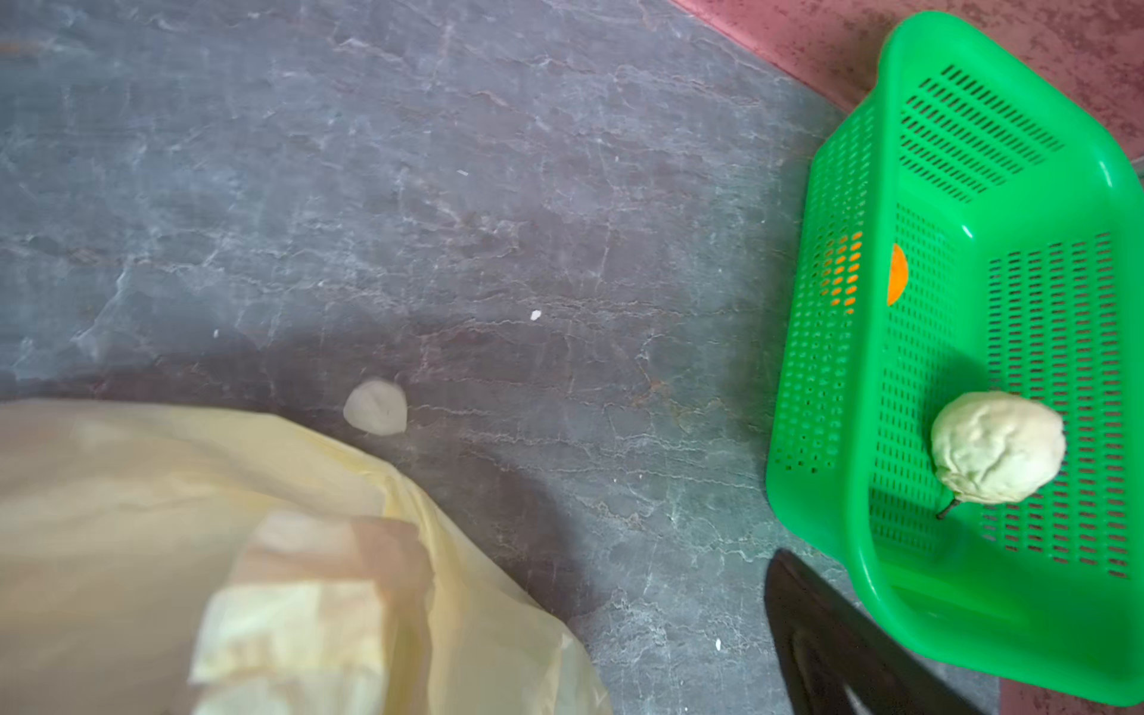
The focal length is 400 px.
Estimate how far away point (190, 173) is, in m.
0.21
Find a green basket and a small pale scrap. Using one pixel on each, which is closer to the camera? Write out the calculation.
Green basket: at (971, 170), depth ~ 34.5 cm
Small pale scrap: at (375, 410), depth ~ 22.3 cm
Depths: 22.3 < 34.5
Closer to the camera: small pale scrap
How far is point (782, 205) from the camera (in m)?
0.34
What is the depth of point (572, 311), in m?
0.27
